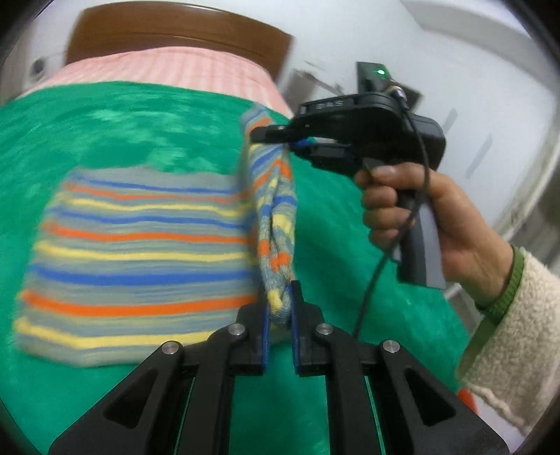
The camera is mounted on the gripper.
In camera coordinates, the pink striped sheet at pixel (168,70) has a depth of 94 centimetres.
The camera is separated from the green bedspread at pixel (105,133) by 32 centimetres.
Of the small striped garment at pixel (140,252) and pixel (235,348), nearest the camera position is pixel (235,348).
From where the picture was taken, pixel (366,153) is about 19 centimetres away.
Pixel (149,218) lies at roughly 23 centimetres from the camera.
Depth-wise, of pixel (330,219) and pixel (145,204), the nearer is pixel (145,204).
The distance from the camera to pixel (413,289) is 34 centimetres.
